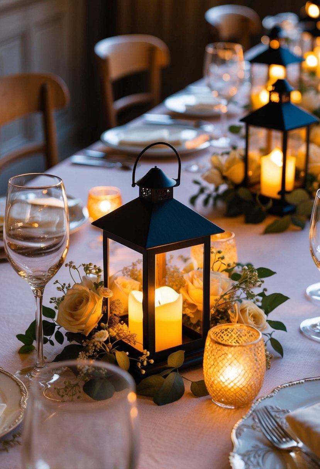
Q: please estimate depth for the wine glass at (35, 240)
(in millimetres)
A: around 1012 mm
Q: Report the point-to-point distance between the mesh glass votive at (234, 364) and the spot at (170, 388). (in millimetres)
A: around 80 mm
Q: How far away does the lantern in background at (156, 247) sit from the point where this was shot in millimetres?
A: around 991 mm
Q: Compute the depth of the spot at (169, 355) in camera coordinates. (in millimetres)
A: around 1025 mm
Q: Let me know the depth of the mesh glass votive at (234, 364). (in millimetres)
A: around 956 mm
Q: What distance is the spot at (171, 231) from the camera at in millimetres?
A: around 1004 mm
